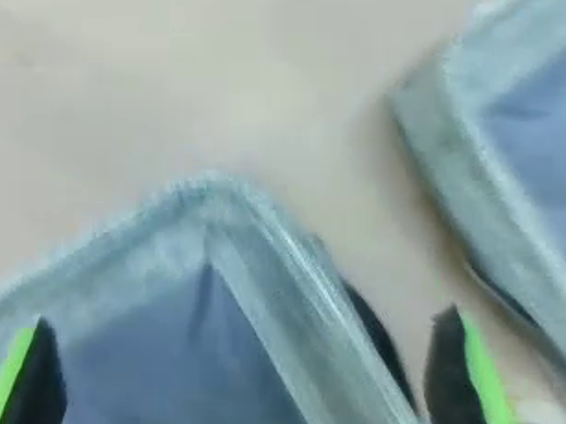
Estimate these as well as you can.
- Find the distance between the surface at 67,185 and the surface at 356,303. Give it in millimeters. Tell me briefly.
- The real-world distance between the surface at 67,185 and the surface at 356,303 is approximately 150 mm.
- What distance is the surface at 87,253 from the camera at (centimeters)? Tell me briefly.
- The camera is separated from the surface at 87,253 by 25.1 cm.
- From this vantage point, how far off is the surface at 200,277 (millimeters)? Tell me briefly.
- The surface at 200,277 has a depth from the camera of 308 mm.
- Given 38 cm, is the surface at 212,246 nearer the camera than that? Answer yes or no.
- yes
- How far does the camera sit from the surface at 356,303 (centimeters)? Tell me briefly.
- The surface at 356,303 is at a depth of 31.3 cm.
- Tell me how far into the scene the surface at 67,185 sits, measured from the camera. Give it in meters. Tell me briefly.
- The surface at 67,185 sits 0.315 m from the camera.
